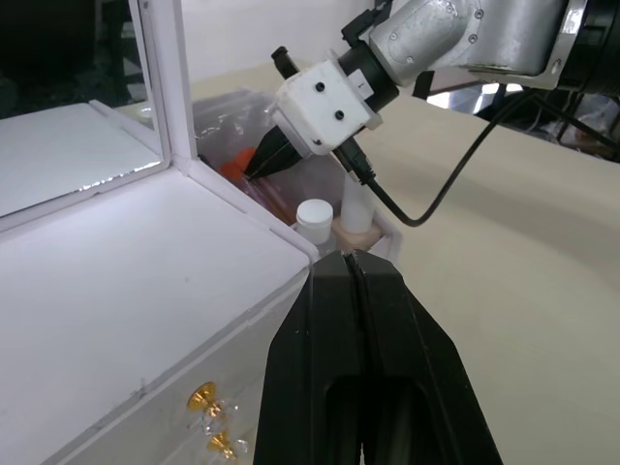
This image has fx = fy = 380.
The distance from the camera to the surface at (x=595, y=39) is 21 cm.
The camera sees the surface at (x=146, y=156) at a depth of 25 cm.
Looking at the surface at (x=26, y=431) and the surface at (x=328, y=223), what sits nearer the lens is the surface at (x=26, y=431).
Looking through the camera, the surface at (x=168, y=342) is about 16 cm away.
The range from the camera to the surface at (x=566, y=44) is 21 cm.
